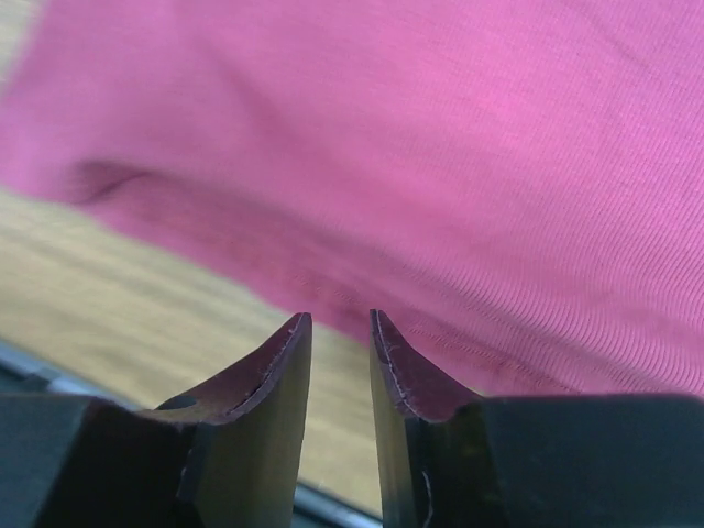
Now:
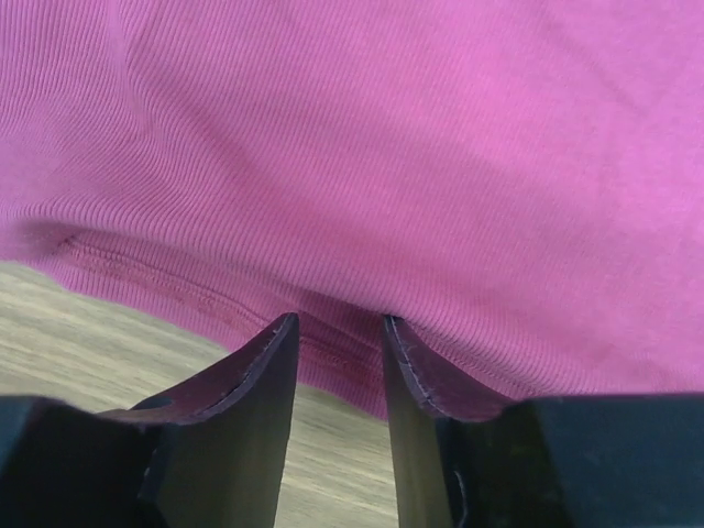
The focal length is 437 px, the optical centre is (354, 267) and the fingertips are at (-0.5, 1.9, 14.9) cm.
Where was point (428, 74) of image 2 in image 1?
[438, 31]
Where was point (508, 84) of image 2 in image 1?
[514, 38]
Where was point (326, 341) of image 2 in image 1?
[339, 282]
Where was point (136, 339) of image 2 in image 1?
[171, 281]
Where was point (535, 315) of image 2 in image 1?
[535, 260]
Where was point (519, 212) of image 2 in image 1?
[524, 162]
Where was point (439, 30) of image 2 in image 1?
out of view
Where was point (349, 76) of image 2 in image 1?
[367, 35]
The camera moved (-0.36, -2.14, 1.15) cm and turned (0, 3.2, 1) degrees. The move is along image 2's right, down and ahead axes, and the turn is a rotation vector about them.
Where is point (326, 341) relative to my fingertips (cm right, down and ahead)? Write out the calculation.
Match in image 1: (339, 282)
Lens distortion: small
Without the rotation = (339, 282) rotated by (0, -3.2, -1) degrees = (315, 283)
Parallax in y = 283 - 341 = -58 px
Pixels from centre = 283 - 267 = 16 px
Depth = (focal length * move down - pixels from centre * move ahead) / parallax = (437 * (-2.14) - 16 * 1.15) / (-58) = (-935.18 - 18.4) / (-58) = -953.58 / (-58) = 16.4 cm
Right of the camera = (x - centre x) * depth / focal length = (326 - 354) * 16.4 / 437 = -1.1 cm
Down from the camera = (y - centre y) * depth / focal length = (341 - 267) * 16.4 / 437 = 2.8 cm
From the fingertips = (right, down, depth) - fingertips = (-1.1, 2.8, 16.4) - (-0.5, 1.9, 14.9) = (-0.6, 0.9, 1.5) cm
If I closed now, would that point be between the fingertips? maybe
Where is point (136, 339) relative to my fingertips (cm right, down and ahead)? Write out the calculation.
Match in image 1: (171, 281)
Lens distortion: small
Without the rotation = (171, 281) rotated by (0, -3.2, -1) degrees = (142, 285)
Parallax in y = 285 - 339 = -54 px
Pixels from centre = 285 - 267 = 18 px
Depth = (focal length * move down - pixels from centre * move ahead) / parallax = (437 * (-2.14) - 18 * 1.15) / (-54) = (-935.18 - 20.7) / (-54) = -955.88 / (-54) = 17.7 cm
Right of the camera = (x - centre x) * depth / focal length = (136 - 354) * 17.7 / 437 = -8.8 cm
Down from the camera = (y - centre y) * depth / focal length = (339 - 267) * 17.7 / 437 = 2.9 cm
From the fingertips = (right, down, depth) - fingertips = (-8.8, 2.9, 17.7) - (-0.5, 1.9, 14.9) = (-8.3, 1.0, 2.8) cm
If I closed now, would that point be between the fingertips? no
